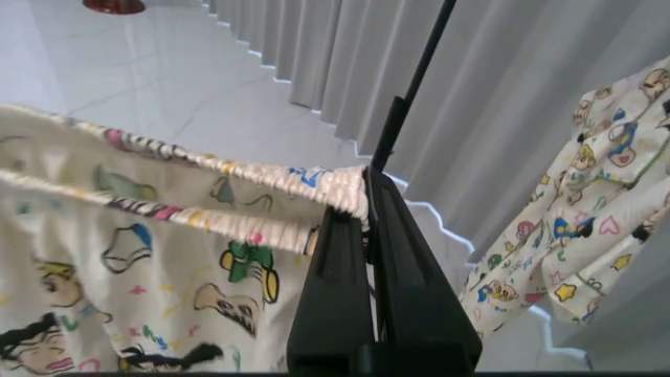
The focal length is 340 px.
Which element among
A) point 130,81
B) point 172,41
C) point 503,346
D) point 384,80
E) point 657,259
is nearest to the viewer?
point 657,259

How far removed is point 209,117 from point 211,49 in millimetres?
804

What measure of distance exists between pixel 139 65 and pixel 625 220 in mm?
2342

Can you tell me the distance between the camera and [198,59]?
218.7cm

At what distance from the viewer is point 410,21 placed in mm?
1326

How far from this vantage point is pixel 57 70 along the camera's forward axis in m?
1.82

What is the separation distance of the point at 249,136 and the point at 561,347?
1.59 m

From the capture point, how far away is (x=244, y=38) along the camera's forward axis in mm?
2456

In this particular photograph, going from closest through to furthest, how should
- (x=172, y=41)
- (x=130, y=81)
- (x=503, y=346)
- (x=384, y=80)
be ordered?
(x=503, y=346) < (x=384, y=80) < (x=130, y=81) < (x=172, y=41)

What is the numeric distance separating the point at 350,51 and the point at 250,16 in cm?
105.6

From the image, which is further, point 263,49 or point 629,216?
point 263,49

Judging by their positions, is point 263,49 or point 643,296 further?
point 263,49

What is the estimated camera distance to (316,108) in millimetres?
1983

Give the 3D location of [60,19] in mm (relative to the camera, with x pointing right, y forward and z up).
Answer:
(-1822, 2224, 1139)

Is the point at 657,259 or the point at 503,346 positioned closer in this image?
the point at 657,259

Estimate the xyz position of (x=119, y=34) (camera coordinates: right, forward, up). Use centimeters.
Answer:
(-142.4, 222.8, 104.1)

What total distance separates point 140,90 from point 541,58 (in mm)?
1883

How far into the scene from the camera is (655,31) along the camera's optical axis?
2.703 ft

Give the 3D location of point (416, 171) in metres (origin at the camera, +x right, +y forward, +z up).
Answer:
(0.377, 1.532, 0.084)

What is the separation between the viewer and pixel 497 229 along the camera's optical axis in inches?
51.88

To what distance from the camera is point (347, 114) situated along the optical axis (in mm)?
1762

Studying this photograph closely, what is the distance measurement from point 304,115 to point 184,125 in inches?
25.29

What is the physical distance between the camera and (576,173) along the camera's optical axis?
1.694 feet
